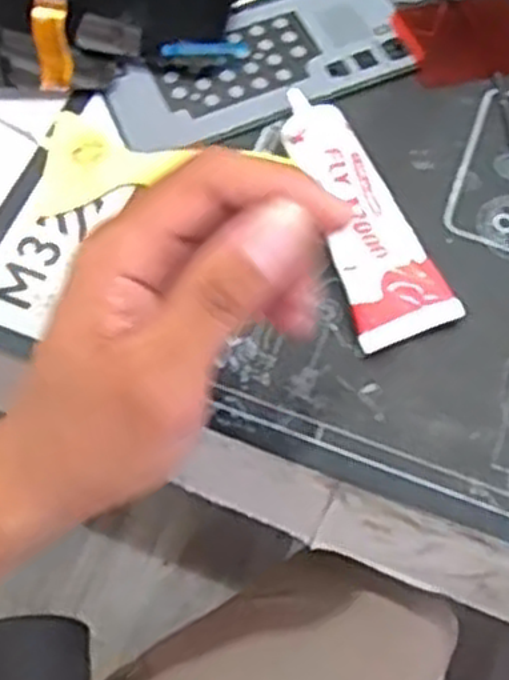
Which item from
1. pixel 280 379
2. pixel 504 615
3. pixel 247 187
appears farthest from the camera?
pixel 504 615

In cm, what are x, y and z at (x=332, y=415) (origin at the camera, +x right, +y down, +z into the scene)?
(3.2, 3.0, 38.3)

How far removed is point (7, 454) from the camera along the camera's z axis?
0.312m

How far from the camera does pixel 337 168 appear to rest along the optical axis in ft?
1.324

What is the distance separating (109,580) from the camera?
113.0 centimetres

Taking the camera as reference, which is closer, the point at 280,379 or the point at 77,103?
the point at 280,379

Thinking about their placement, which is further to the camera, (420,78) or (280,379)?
(420,78)

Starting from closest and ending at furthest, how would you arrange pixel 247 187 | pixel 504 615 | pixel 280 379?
pixel 247 187 < pixel 280 379 < pixel 504 615

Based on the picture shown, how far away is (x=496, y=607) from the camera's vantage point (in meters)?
0.440

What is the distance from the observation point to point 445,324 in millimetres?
396

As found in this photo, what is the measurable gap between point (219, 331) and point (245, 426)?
114 mm

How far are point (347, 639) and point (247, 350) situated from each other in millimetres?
249

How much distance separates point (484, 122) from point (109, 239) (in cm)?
23.6

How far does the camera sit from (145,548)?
1.141m

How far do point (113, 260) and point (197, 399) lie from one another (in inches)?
1.97

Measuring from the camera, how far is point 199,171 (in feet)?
0.905

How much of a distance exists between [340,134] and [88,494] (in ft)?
0.658

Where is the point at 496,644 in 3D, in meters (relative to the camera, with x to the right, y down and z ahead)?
(0.276, 0.343, 1.078)

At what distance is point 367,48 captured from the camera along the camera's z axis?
45.5 centimetres

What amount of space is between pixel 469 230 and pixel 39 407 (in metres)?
0.219

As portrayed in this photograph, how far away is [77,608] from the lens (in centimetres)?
112.3

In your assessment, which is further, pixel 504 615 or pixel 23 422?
pixel 504 615

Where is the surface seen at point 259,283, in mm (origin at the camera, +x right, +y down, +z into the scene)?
(1, -18, 277)
